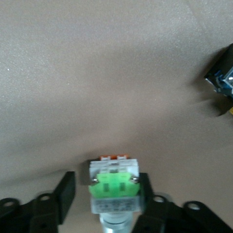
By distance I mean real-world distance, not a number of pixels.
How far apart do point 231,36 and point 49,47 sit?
135 millimetres

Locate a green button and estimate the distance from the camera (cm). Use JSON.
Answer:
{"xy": [112, 191], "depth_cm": 13.5}

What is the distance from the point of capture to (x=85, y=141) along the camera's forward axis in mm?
156

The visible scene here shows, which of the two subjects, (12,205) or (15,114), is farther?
(15,114)

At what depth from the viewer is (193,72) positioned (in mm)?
145

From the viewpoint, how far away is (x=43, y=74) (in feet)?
0.464

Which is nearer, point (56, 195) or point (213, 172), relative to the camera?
point (56, 195)

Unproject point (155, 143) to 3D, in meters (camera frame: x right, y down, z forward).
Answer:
(0.033, 0.023, 0.159)

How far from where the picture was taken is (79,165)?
6.38 inches

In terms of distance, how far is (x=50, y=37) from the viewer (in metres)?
0.135

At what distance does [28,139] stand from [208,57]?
0.514 ft

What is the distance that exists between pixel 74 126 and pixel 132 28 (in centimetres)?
8.6

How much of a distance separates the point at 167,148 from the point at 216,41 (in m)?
0.092

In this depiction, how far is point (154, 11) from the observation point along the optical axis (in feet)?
0.436

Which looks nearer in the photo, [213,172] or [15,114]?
[15,114]

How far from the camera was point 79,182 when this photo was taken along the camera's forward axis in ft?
0.546

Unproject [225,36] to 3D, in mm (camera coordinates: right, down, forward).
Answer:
(81, -60, 139)

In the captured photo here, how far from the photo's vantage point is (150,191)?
0.419ft
